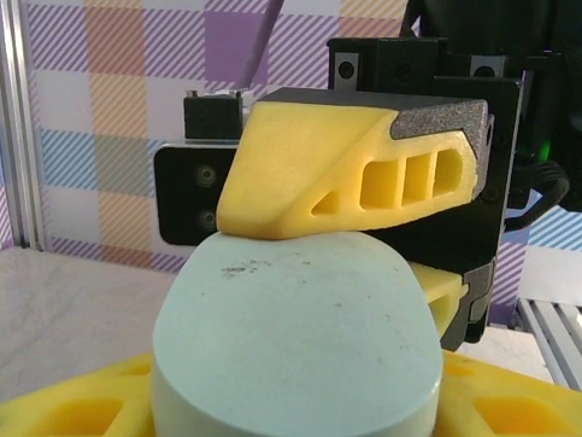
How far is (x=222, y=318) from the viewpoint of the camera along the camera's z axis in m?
0.06

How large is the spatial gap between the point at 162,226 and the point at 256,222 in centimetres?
11.1

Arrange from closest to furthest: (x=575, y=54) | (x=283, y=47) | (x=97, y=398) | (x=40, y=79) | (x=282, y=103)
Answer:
1. (x=97, y=398)
2. (x=282, y=103)
3. (x=575, y=54)
4. (x=283, y=47)
5. (x=40, y=79)

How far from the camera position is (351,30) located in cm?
56.6

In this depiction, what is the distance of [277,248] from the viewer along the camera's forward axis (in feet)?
0.27

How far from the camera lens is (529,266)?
608mm

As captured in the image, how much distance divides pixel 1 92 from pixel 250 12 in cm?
37.9

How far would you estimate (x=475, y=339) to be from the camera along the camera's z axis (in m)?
0.15

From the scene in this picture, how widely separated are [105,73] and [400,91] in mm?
613

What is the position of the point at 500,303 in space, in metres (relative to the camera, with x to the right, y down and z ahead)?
(0.279, 0.113, 0.632)

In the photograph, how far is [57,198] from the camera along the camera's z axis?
0.74 meters

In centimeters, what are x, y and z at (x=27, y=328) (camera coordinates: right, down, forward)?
(-27.9, 11.7, 50.5)

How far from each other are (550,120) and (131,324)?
460 millimetres

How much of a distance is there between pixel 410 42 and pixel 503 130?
0.123ft

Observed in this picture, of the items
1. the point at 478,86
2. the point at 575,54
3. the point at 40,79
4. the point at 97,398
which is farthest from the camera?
the point at 40,79

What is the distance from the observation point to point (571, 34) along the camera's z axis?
19.2 centimetres

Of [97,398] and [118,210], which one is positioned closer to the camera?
[97,398]

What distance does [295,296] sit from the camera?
0.07m

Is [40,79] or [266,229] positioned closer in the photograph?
[266,229]

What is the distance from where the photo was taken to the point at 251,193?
0.09m

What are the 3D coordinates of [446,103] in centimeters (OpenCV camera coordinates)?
(3.5, -2.6, 10.5)

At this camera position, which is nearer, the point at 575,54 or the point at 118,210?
the point at 575,54
